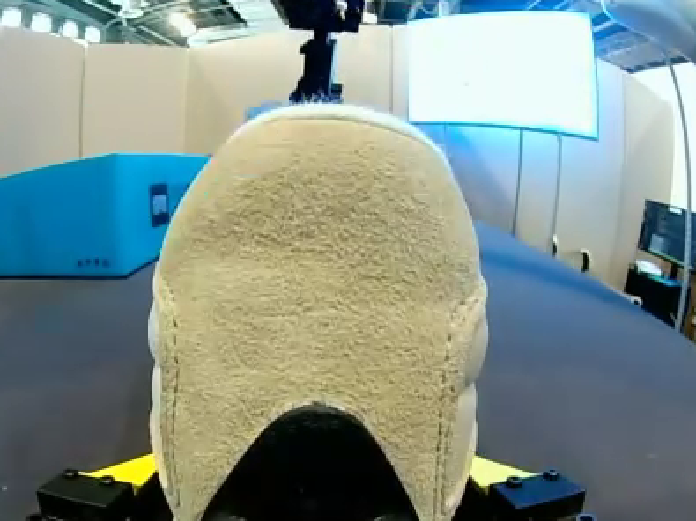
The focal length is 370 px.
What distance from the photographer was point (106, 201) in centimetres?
33.9

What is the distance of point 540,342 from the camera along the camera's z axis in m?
0.268

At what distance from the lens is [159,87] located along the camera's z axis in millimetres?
2248

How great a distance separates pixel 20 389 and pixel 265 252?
0.691ft

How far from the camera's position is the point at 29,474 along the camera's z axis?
9.4 cm

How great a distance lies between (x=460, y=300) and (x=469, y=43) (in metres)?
2.083

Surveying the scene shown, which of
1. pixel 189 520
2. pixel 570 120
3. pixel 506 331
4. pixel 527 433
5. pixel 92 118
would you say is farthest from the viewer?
pixel 92 118

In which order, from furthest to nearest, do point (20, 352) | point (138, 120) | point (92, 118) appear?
point (138, 120) → point (92, 118) → point (20, 352)

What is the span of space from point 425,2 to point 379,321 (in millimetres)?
4639

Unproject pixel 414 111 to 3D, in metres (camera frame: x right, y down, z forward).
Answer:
(0.386, -0.848, 1.977)

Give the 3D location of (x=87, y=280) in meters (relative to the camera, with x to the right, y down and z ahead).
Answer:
(-0.297, 0.014, 0.353)

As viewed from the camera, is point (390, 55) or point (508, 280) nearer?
point (508, 280)

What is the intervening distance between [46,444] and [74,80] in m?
2.650

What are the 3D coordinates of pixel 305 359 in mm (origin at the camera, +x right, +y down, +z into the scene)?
(-7, 16, 60)

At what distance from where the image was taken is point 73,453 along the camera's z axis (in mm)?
114

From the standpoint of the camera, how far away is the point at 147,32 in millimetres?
4009

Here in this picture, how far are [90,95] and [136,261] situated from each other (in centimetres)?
238.5

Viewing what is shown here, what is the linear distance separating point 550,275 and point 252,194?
0.529 metres

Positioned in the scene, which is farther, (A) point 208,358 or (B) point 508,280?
(B) point 508,280

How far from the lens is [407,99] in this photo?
198.7 centimetres

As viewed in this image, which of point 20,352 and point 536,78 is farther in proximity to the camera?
point 536,78

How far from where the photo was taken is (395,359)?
62 mm

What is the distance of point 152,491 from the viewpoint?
0.225 ft
